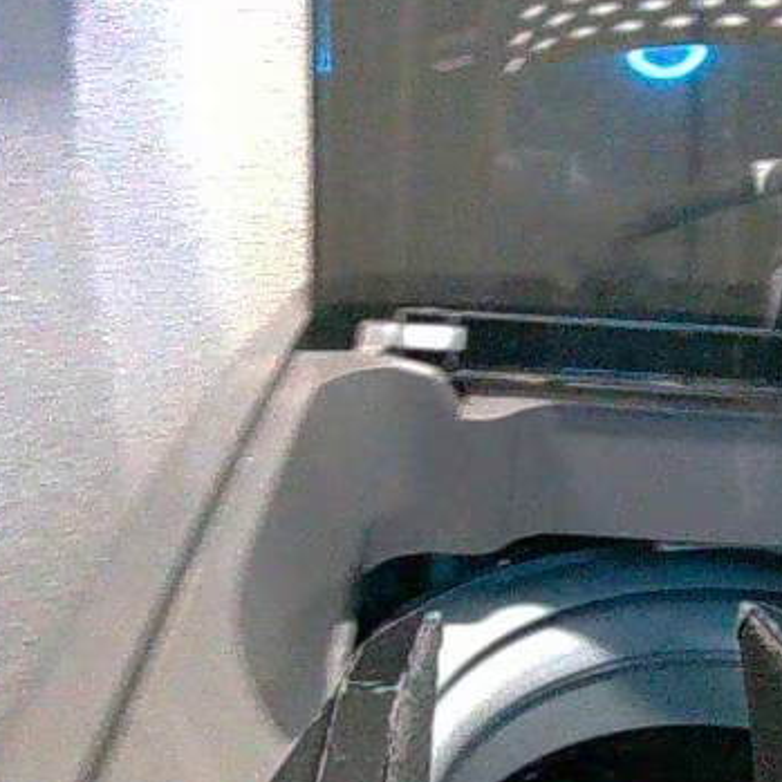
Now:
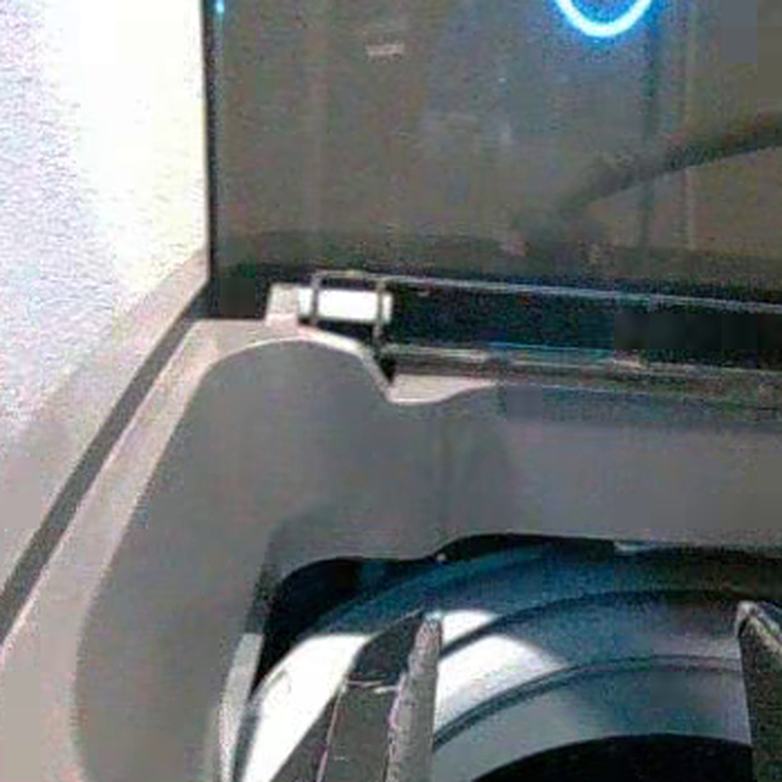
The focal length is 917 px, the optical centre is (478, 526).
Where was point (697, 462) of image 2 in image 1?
[736, 471]
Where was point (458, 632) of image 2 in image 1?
[514, 626]
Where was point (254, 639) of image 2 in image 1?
[348, 625]
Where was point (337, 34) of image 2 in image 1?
[419, 108]
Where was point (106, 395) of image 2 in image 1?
[232, 412]
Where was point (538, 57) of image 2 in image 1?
[591, 121]
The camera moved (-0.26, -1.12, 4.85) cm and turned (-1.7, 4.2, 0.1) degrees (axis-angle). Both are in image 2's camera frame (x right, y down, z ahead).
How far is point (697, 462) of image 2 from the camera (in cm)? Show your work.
Match in image 1: (736, 471)
Lens distortion: small
With the camera's turn undone = (736, 471) rotated by (1.7, -4.2, -0.1) degrees = (665, 444)
Shift in x = 665 − 697 = -32 px
Pixels from centre = 665 − 478 = 187 px
Depth = (focal length × move right − pixels from centre × move ahead) ÷ shift = (917 × (-0.26) − 187 × 4.85) ÷ (-32) = (-238.42 − 906.95) ÷ (-32) = -1145.37 ÷ (-32) = 35.8 cm
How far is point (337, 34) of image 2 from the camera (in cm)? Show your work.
Match in image 1: (419, 108)
Lens distortion: small
With the camera's turn undone = (419, 108) rotated by (1.7, -4.2, -0.1) degrees = (349, 72)
Shift in y = 72 − 34 = 38 px
Pixels from centre = 72 − 526 = -454 px
Depth = (focal length × move down − pixels from centre × move ahead) ÷ shift = (917 × (-1.12) − (-454) × 4.85) ÷ 38 = (-1027.04 − (-2201.9)) ÷ 38 = 1174.86 ÷ 38 = 30.9 cm
